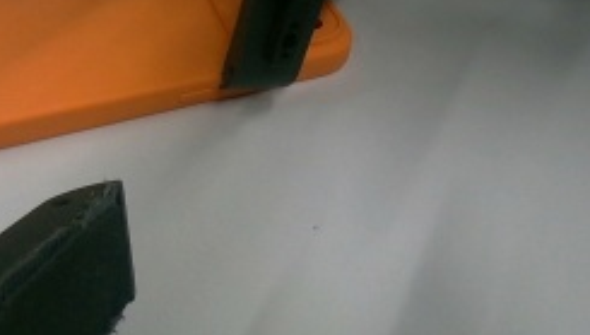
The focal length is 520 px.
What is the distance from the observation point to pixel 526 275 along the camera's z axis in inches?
6.07

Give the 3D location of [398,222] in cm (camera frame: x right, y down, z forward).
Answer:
(3.3, 1.7, 16.2)

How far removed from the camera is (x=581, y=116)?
0.656 feet

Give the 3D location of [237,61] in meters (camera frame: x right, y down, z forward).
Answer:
(-0.017, -0.031, 0.157)

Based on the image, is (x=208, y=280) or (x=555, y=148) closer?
(x=208, y=280)

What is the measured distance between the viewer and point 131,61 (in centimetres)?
17.7

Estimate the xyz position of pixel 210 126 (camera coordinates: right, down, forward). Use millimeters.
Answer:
(-28, -14, 179)

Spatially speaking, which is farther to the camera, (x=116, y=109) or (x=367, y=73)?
(x=367, y=73)

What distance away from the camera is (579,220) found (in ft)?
0.553

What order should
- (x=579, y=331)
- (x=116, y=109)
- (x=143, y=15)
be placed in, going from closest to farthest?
(x=579, y=331)
(x=116, y=109)
(x=143, y=15)

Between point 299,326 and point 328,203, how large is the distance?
0.041 meters

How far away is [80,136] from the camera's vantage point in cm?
17.2

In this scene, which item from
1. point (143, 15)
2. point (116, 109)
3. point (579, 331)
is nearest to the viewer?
point (579, 331)

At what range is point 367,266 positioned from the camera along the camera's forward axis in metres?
0.152

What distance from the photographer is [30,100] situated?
0.534 feet

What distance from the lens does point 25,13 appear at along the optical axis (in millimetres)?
186

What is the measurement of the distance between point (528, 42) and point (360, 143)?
0.348 feet

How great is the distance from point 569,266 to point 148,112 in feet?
0.475

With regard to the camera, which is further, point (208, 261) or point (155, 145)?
point (155, 145)

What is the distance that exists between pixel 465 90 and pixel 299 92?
0.219 feet

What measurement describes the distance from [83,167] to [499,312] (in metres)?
0.132

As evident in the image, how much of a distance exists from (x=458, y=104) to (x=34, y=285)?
0.168 meters

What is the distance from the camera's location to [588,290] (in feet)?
0.502
